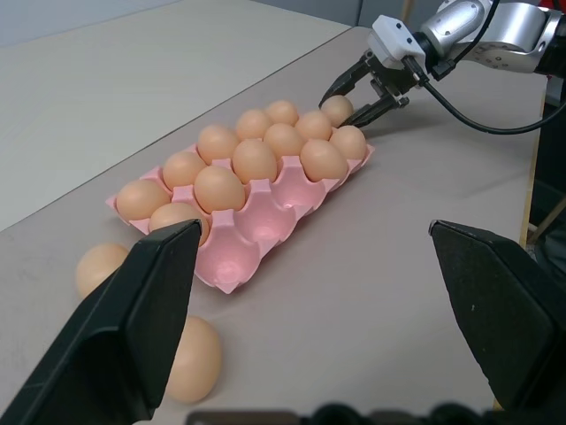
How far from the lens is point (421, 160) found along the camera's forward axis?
15.30 inches

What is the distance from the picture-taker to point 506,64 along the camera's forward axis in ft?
1.17

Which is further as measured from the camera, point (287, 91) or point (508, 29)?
point (287, 91)

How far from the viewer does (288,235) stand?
0.27 meters

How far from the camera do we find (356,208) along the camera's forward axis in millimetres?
328

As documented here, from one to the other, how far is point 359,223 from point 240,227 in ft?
0.36

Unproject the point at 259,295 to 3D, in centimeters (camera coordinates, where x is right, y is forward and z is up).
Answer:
(-1.7, 25.4, -5.9)

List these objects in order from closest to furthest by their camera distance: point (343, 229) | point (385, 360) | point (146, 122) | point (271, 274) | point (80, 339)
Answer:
point (80, 339), point (385, 360), point (271, 274), point (343, 229), point (146, 122)

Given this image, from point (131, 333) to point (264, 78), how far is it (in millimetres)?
513

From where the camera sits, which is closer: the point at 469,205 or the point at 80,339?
the point at 80,339

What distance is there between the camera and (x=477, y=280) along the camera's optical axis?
0.08 meters

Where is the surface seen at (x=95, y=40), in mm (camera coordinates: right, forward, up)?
(-324, 595, 302)

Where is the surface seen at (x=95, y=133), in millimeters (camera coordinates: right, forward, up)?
(-213, 391, 92)

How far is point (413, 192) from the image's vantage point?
0.35 m

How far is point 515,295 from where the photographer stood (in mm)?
68

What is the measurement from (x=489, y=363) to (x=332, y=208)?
0.25 metres

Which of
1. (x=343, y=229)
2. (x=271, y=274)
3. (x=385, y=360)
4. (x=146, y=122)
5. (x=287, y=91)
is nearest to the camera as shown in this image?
(x=385, y=360)

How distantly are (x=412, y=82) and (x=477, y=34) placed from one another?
7.3 centimetres

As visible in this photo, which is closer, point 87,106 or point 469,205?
point 469,205

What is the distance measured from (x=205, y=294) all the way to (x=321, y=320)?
85mm

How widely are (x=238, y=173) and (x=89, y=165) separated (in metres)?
0.17

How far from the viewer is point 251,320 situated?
0.24 metres

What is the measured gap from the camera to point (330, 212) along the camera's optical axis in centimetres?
32.3
